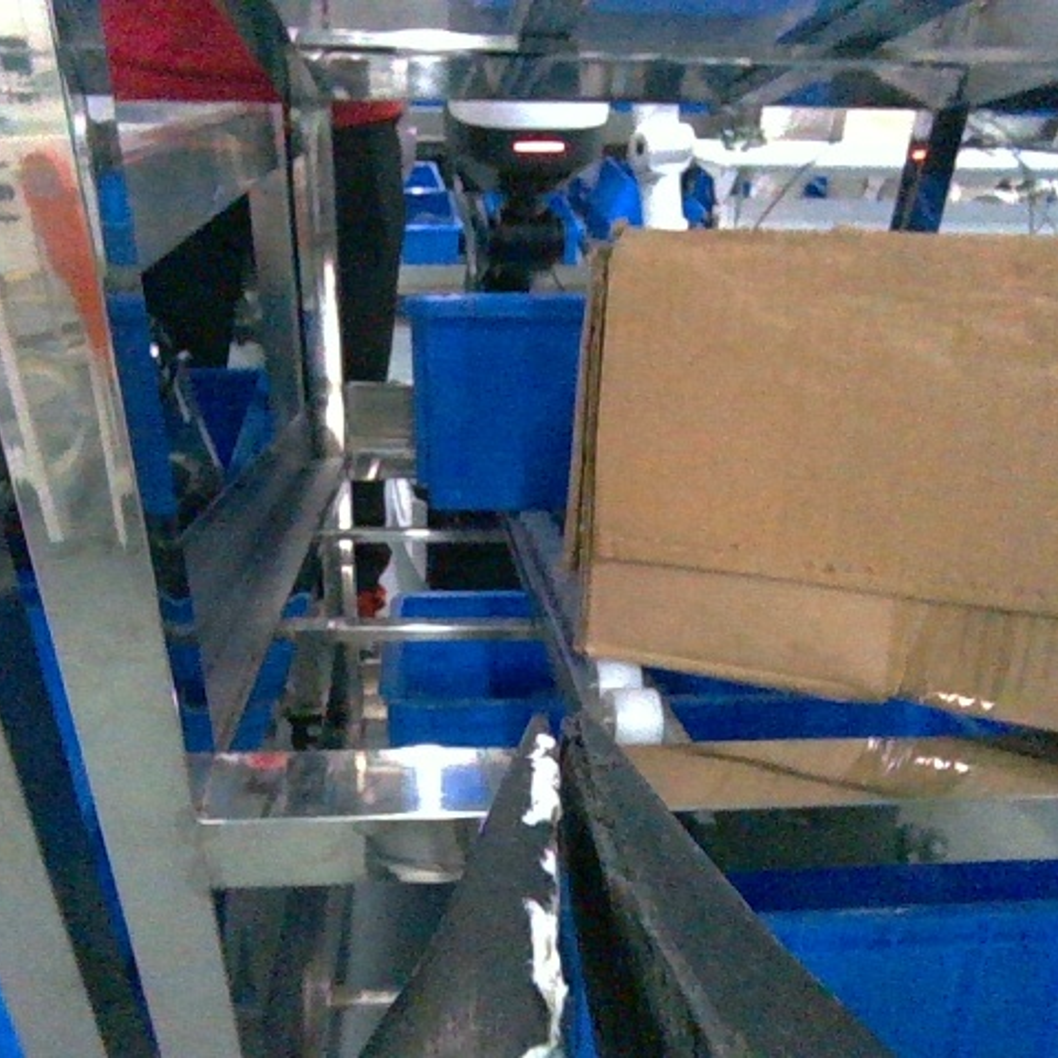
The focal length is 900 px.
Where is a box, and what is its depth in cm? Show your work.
Location: (867, 468)
Endpoints: (864, 698), (873, 233)
Size in pixels = √((873 − 864)² + (698 − 233)²) = 465 px
Real size ≈ 20.0 cm
Depth = focal length × real size / size in pixels = 900 × 20.0 / 465 = 38.7 cm
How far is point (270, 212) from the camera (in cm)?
93.1
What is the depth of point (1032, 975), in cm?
61.6
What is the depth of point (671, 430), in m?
0.393
